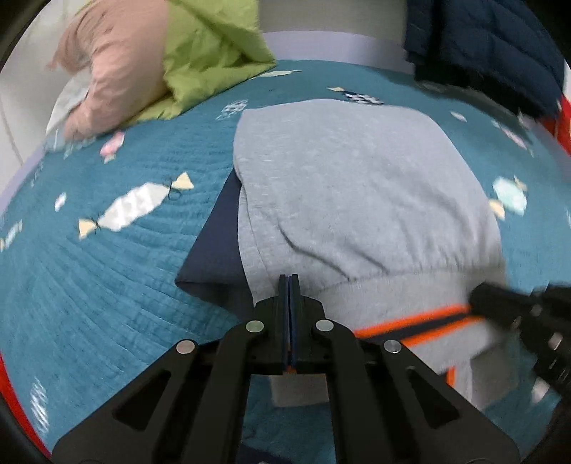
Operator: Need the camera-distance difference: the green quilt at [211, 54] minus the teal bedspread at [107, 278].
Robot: 23.4 cm
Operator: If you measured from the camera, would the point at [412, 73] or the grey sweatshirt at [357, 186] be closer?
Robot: the grey sweatshirt at [357, 186]
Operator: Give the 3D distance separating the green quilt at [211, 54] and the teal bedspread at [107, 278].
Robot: 52.8 cm
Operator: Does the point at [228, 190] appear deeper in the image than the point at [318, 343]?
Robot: yep
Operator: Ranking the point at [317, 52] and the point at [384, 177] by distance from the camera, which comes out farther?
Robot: the point at [317, 52]
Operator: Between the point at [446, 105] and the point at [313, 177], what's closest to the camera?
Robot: the point at [313, 177]
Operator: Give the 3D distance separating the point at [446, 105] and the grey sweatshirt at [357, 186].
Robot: 54.3 cm
